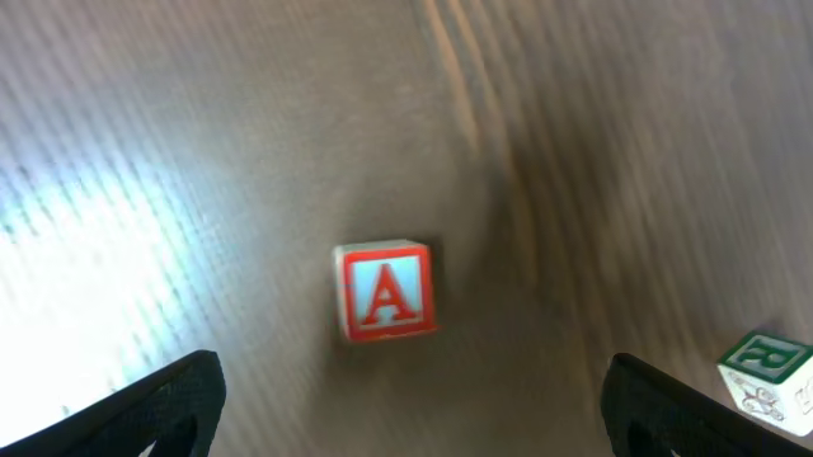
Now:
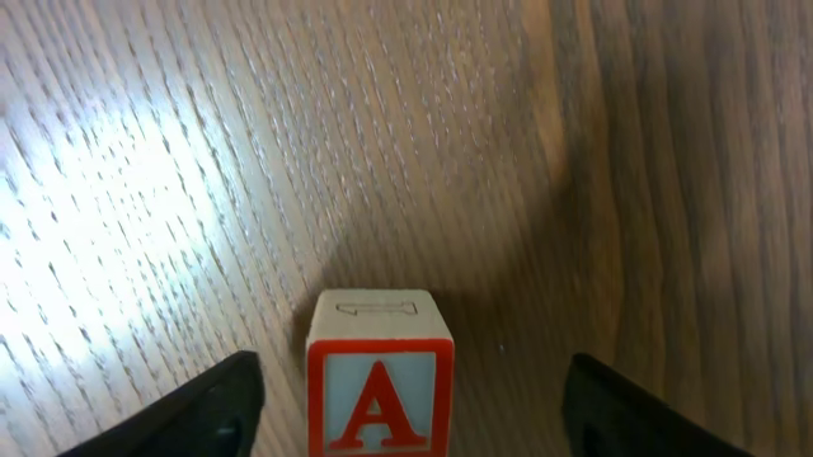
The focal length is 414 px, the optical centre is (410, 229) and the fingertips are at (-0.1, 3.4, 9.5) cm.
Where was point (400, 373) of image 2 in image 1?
[398, 271]
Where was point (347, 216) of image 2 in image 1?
[349, 193]
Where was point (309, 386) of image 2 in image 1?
[344, 285]
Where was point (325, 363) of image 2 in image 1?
[352, 268]
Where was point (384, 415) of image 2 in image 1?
[391, 299]
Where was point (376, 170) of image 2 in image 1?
[364, 163]
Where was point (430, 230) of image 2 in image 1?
[402, 198]
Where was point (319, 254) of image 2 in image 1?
[332, 222]
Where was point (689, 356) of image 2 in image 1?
[586, 271]
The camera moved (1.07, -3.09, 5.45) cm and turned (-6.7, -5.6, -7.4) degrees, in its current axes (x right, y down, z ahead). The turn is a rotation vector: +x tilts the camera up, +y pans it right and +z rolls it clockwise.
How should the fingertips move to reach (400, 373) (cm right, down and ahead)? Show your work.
Match in image 1: (398, 271)
Lens distortion: small
With the camera's turn undone = (398, 271) rotated by (6.7, 5.6, 7.4) degrees = (436, 223)
Disparity in y = 223 - 373 = -150 px
Pixels from centre = 223 - 229 = -6 px
Depth = (focal length * move down - pixels from centre * move ahead) / disparity = (414 * (-3.09) - (-6) * 5.45) / (-150) = (-1279.26 - (-32.7)) / (-150) = -1246.56 / (-150) = 8.3 cm
Right of the camera = (x - centre x) * depth / focal length = (400 - 410) * 8.3 / 414 = -0.2 cm
Down from the camera = (y - centre y) * depth / focal length = (373 - 229) * 8.3 / 414 = 2.9 cm
Offset = (right, down, depth) - fingertips = (-0.2, 2.9, 8.3) - (-0.1, 3.4, 9.5) = (-0.1, -0.5, -1.2) cm
Would closing now pinch that exact spot? yes
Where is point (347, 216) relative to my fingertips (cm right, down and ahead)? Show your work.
Match in image 1: (349, 193)
Lens distortion: small
With the camera's turn undone = (349, 193) rotated by (6.7, 5.6, 7.4) degrees = (397, 139)
Disparity in y = 139 - 216 = -77 px
Pixels from centre = 139 - 229 = -90 px
Depth = (focal length * move down - pixels from centre * move ahead) / disparity = (414 * (-3.09) - (-90) * 5.45) / (-77) = (-1279.26 - (-490.5)) / (-77) = -788.76 / (-77) = 10.2 cm
Right of the camera = (x - centre x) * depth / focal length = (347 - 410) * 10.2 / 414 = -1.6 cm
Down from the camera = (y - centre y) * depth / focal length = (216 - 229) * 10.2 / 414 = -0.3 cm
Offset = (right, down, depth) - fingertips = (-1.6, -0.3, 10.2) - (-0.1, 3.4, 9.5) = (-1.5, -3.7, 0.7) cm
Would closing now pinch that exact spot? no
